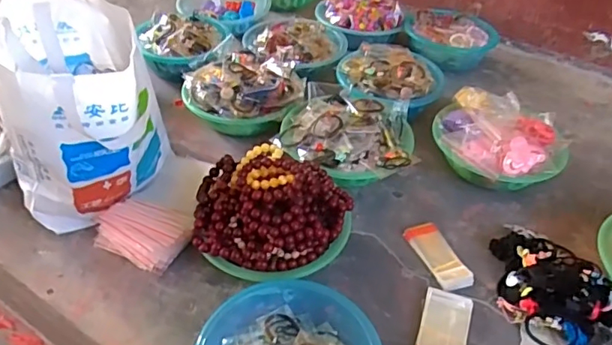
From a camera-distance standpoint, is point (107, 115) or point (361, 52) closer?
point (107, 115)

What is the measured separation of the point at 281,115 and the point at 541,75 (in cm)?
71.7

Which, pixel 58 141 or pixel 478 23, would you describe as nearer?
pixel 58 141

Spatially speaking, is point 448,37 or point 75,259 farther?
point 448,37

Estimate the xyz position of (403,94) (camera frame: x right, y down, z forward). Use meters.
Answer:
(0.192, -0.154, 1.038)

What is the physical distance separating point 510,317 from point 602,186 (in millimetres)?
404

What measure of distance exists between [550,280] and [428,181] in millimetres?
298

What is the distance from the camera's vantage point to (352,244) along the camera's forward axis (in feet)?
2.846

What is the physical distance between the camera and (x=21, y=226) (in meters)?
0.860

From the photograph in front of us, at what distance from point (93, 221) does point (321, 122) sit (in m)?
0.420

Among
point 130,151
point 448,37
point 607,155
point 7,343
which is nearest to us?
point 130,151

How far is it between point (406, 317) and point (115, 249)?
1.480ft

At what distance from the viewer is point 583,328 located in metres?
0.721

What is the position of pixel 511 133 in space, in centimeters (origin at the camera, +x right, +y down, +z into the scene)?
(36.5, -7.0, 92.8)

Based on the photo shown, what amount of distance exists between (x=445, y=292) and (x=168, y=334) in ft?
1.335

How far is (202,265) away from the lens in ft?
2.690

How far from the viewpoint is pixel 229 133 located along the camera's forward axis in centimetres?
104.5

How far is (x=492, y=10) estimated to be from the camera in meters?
1.377

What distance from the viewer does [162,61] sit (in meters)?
1.165

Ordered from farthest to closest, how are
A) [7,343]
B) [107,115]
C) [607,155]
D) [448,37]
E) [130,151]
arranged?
1. [448,37]
2. [607,155]
3. [7,343]
4. [130,151]
5. [107,115]

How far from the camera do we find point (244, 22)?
136.5 cm

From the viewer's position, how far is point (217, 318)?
0.675 meters

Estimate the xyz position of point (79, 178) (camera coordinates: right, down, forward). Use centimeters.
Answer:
(-33.4, 0.8, 77.4)
